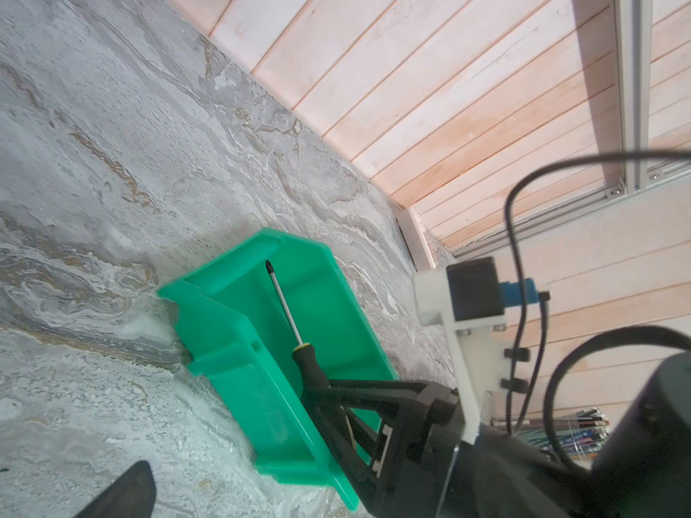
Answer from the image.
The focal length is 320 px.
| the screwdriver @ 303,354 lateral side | left |
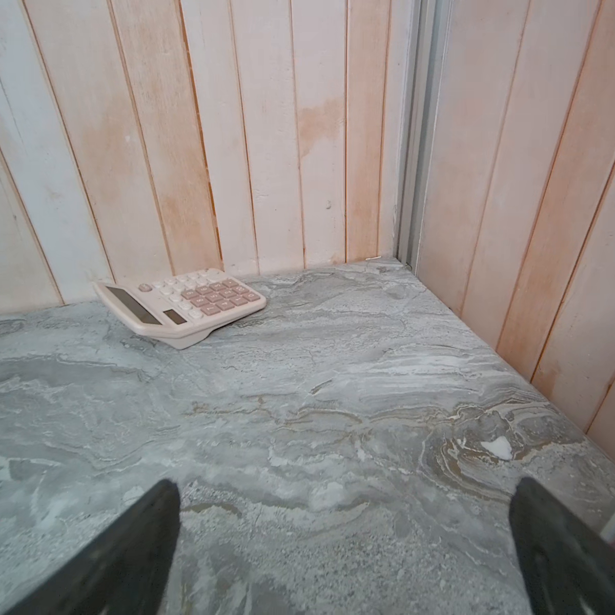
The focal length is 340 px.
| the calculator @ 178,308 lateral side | left |
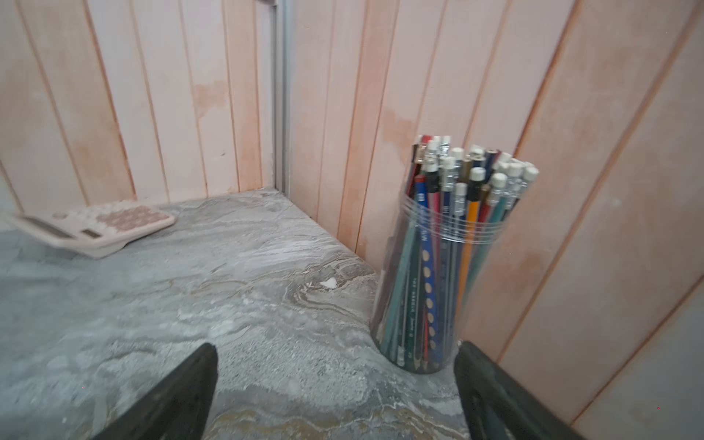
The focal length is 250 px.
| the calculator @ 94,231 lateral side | left |
